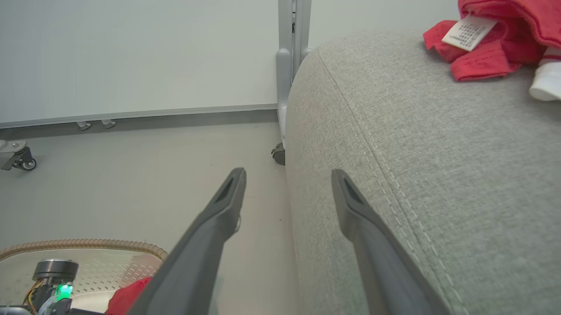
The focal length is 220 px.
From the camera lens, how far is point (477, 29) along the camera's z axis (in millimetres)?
160

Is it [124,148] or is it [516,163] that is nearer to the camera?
[516,163]

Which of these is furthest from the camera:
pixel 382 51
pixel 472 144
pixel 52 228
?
pixel 52 228

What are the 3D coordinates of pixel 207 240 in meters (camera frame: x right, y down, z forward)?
(-0.023, 0.027, 0.070)

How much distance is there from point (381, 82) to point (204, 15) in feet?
1.598

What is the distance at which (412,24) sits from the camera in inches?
21.10

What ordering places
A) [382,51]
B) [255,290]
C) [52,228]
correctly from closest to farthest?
[382,51] < [255,290] < [52,228]

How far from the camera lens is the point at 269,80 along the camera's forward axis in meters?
0.619

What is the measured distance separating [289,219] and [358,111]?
0.341 metres

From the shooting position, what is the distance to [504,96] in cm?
14.0

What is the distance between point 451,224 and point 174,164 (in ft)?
2.035

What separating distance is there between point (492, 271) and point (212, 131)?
69.2cm

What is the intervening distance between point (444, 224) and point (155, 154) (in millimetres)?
686

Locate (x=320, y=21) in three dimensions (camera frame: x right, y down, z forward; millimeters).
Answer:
(102, -336, 522)

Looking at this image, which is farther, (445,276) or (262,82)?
(262,82)

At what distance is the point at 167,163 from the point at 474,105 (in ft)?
2.099

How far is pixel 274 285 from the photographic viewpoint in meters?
0.378

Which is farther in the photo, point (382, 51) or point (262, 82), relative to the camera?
point (262, 82)

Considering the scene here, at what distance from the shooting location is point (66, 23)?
0.476 meters

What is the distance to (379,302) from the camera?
0.060 metres

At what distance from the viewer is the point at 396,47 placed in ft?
0.734

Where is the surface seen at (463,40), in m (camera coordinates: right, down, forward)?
(0.147, -0.094, 0.165)

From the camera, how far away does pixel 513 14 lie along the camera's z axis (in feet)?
0.451
